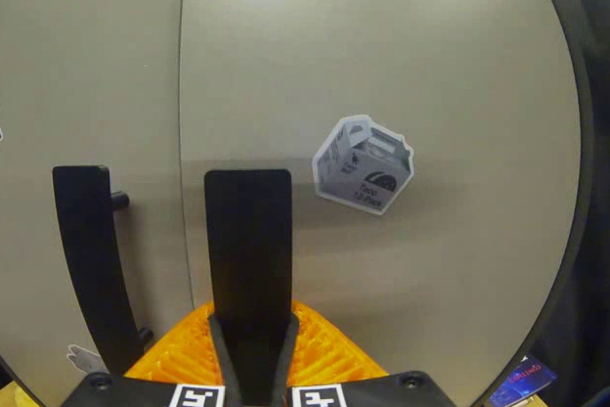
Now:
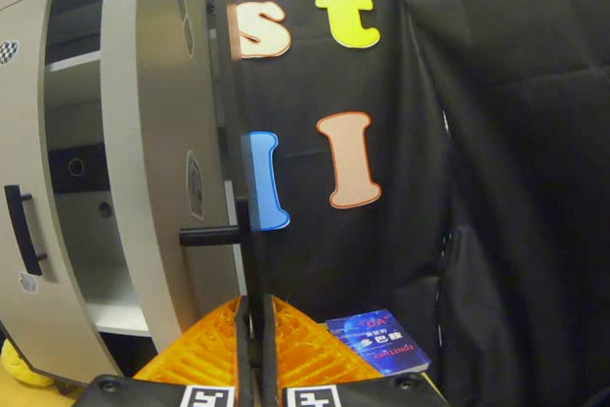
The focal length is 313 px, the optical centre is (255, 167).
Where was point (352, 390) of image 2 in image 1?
on the gripper
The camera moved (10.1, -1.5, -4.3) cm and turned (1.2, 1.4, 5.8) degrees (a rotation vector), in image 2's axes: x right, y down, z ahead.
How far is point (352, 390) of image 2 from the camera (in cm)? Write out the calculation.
Match in image 1: it moves with the camera, so can't triangulate
Depth by eye ≈ 6.3 cm
